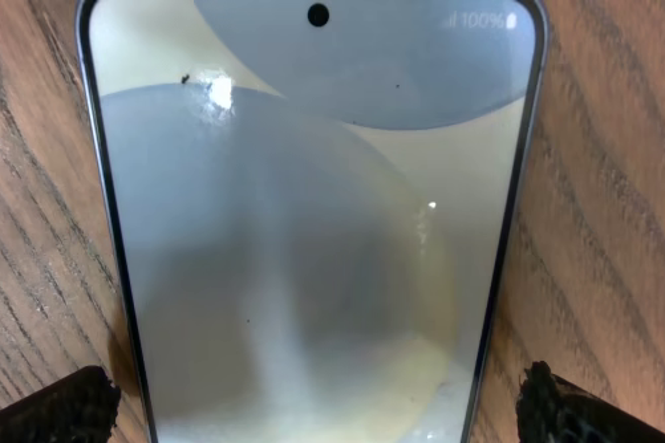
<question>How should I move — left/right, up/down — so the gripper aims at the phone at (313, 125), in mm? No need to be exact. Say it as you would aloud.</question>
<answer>one millimetre left, fifty-seven millimetres up</answer>
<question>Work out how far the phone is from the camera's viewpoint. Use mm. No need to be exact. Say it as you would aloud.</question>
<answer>seventy-five millimetres</answer>
